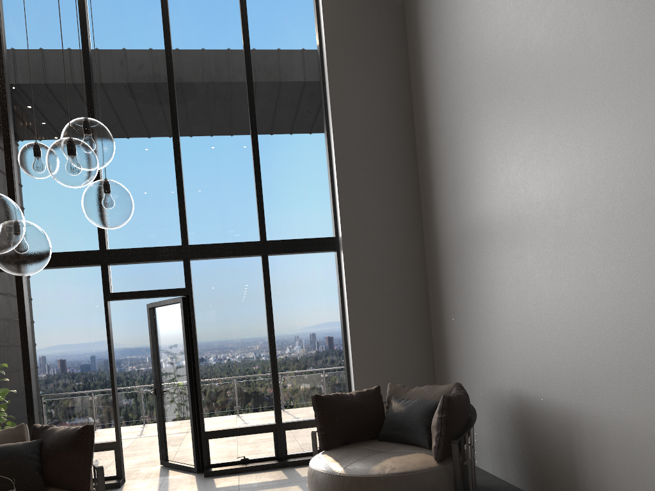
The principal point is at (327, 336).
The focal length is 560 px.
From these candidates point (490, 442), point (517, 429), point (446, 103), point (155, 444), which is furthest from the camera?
point (155, 444)

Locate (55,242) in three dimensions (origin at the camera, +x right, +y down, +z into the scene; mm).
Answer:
(-2907, -1007, 5995)

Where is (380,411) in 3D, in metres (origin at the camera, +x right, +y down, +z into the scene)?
(0.49, 0.70, 5.22)

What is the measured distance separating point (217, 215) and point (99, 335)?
72.4 inches

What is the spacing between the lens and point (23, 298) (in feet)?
19.2

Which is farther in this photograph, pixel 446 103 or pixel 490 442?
pixel 446 103

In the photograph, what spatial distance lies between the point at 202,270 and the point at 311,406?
77.5 inches

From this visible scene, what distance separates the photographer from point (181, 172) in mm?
6115

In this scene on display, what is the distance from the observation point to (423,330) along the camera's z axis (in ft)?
21.0

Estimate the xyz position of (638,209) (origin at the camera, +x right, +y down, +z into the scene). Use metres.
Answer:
(1.70, -0.70, 3.07)

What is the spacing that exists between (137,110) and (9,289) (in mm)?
2370

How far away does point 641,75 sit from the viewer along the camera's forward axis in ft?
9.72

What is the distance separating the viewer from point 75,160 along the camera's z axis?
6.85 feet

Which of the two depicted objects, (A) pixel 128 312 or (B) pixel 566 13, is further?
(A) pixel 128 312

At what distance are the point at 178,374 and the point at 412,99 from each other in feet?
13.5

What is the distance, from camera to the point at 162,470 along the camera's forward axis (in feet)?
21.3

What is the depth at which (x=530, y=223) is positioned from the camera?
4.16 meters

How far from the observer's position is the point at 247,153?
634 cm

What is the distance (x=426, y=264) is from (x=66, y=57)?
452 centimetres

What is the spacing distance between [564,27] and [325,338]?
3.84 metres

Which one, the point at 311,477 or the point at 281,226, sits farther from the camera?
the point at 281,226

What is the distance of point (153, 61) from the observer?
618 cm

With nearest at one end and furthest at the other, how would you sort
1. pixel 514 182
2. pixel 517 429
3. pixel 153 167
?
pixel 514 182 → pixel 517 429 → pixel 153 167
